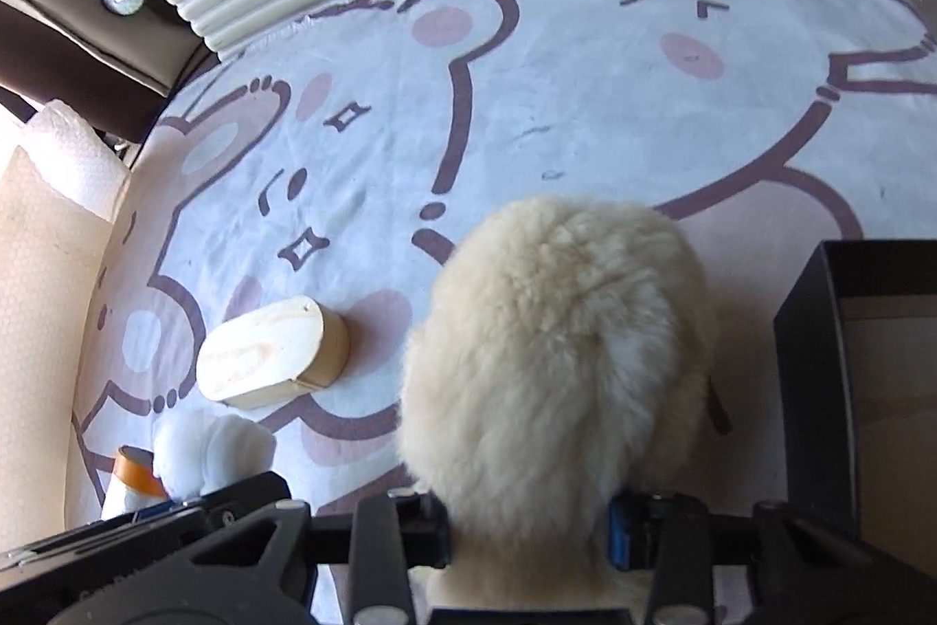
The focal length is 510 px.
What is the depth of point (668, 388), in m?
0.113
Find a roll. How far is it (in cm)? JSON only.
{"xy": [134, 478], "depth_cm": 21.8}
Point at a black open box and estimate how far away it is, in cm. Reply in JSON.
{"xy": [817, 392], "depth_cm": 14.8}
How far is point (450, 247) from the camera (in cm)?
24.9
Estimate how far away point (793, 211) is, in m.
0.214
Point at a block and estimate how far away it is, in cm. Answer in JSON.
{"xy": [274, 358], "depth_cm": 22.7}
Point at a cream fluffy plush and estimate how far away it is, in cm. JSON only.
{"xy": [559, 351], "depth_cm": 10.8}
